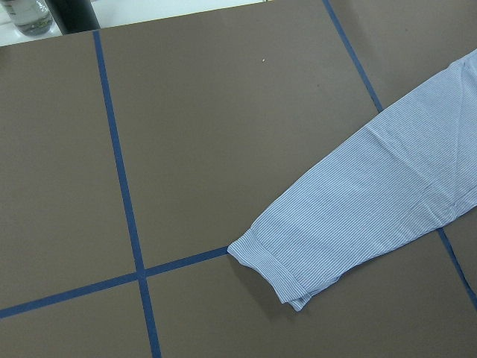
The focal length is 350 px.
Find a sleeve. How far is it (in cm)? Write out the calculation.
Location: (399, 180)
Edge pixels: (345, 141), (414, 239)
Size in the image = √((414 − 345)² + (239 − 141)²) = 120 px
True size ≈ 16.5 cm
Depth = focal length × true size / size in the image = 350 × 16.5 / 120 = 48.1 cm
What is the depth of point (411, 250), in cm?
46.4
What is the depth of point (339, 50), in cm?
58.1
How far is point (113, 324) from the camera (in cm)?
40.6
